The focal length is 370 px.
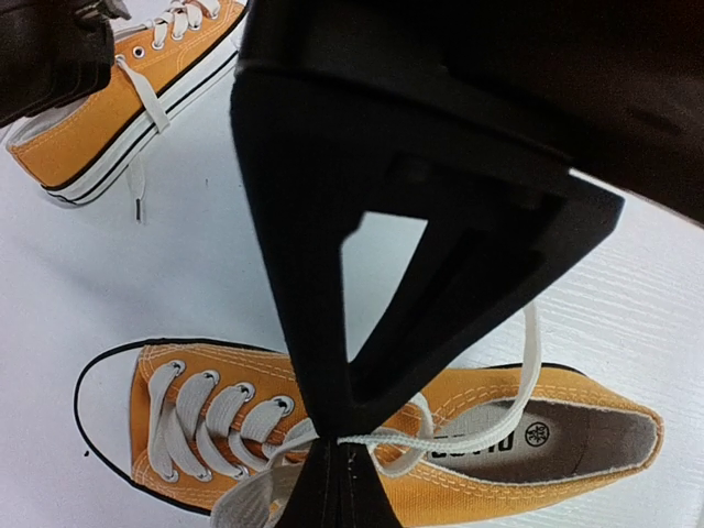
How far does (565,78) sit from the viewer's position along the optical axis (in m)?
0.03

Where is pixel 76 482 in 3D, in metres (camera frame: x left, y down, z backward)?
(0.164, 0.139, -0.162)

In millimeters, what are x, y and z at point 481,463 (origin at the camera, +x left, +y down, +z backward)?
(-59, 88, -136)

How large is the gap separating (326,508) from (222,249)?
0.17m

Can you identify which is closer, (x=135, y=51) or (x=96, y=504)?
(x=96, y=504)

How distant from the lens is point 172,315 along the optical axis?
19.6 centimetres

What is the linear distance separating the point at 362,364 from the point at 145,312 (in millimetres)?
165

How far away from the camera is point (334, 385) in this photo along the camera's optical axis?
7.1 centimetres

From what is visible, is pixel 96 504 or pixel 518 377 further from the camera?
pixel 96 504

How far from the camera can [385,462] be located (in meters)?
0.10

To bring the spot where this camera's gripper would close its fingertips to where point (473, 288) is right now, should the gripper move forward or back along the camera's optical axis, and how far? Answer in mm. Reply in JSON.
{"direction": "back", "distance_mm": 23}

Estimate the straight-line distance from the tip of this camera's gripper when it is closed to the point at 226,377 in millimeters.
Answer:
61

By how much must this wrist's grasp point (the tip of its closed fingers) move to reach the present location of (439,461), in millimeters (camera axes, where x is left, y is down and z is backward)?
(-41, 35, -47)

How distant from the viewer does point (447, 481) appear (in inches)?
4.26

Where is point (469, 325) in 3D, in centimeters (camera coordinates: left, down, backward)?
(-2.4, 1.3, -6.8)

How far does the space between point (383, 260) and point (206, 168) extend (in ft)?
0.43

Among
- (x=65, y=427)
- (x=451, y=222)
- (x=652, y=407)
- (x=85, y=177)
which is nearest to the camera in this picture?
(x=451, y=222)

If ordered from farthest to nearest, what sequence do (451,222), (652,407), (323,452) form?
1. (652,407)
2. (323,452)
3. (451,222)

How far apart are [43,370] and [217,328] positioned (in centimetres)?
14.2

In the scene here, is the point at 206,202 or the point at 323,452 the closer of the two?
the point at 323,452

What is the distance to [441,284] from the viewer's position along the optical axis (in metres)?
0.08

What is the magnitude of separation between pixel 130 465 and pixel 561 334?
0.712 feet

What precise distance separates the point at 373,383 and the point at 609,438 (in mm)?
110

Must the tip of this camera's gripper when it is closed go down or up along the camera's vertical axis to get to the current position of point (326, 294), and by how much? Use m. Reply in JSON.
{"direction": "up", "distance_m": 0.047}

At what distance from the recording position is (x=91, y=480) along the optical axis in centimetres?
16.2

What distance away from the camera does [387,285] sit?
0.621 feet

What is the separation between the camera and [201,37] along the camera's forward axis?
237 mm
